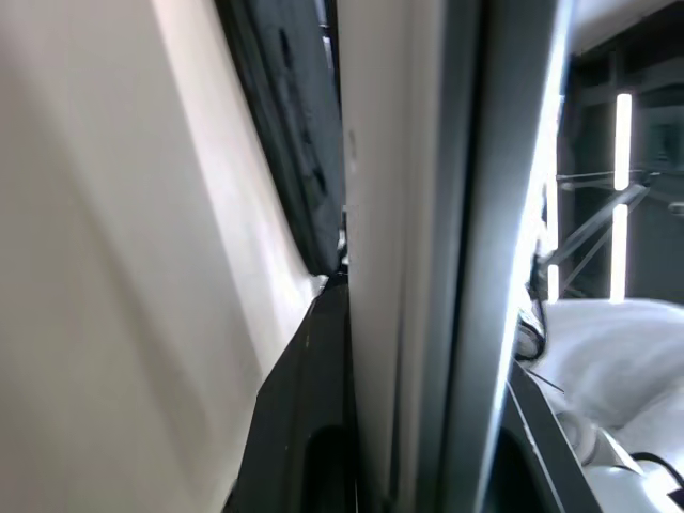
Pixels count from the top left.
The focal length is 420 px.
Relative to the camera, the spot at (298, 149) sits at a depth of 11 in.
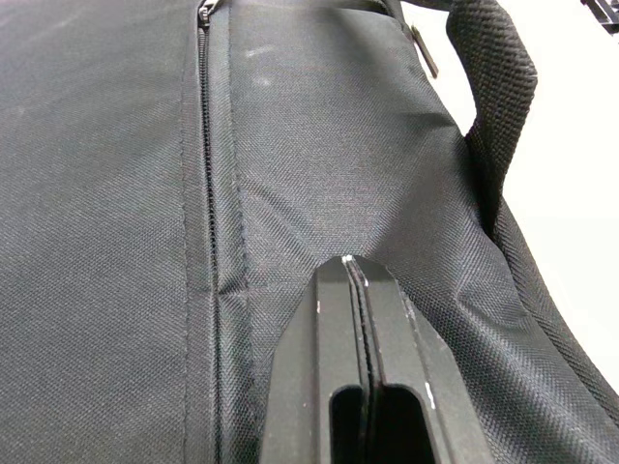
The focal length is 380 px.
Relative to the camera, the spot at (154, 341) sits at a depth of 3 in.
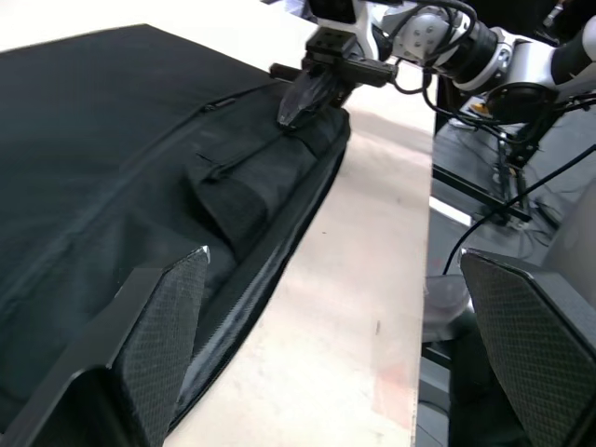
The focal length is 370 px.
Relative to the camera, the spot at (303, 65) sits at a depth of 14 in.
